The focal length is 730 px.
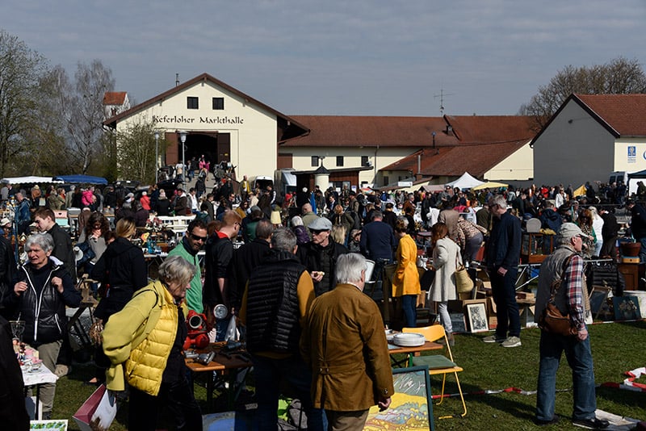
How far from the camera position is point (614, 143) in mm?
43719

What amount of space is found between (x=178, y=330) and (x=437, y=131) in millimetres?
63048

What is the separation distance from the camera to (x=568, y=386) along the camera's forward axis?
734 centimetres

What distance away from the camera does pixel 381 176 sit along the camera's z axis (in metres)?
64.4

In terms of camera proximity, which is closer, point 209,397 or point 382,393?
point 382,393

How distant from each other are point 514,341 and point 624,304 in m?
2.71

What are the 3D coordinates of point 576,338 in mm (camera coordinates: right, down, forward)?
(2079, 1012, 6031)

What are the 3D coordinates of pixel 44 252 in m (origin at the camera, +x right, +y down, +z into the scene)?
(-2.32, 0.31, 6.13)

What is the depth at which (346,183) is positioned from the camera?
4122 centimetres

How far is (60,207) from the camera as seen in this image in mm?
24500

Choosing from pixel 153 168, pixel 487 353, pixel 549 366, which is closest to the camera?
pixel 549 366

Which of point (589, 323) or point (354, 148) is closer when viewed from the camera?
point (589, 323)

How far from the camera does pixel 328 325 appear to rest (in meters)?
4.52

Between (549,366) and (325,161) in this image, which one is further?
(325,161)

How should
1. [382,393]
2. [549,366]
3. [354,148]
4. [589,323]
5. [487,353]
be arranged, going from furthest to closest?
[354,148] > [589,323] > [487,353] > [549,366] > [382,393]

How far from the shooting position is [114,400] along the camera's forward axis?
486cm

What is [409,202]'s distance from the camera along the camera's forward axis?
20844 mm

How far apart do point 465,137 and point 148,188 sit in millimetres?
46871

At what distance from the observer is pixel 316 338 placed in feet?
15.1

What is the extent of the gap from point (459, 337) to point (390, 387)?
215 inches

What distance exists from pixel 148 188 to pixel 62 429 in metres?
21.3

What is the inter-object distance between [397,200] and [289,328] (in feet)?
91.6

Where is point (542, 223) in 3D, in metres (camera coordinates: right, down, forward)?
(4.93, 0.19, 16.52)
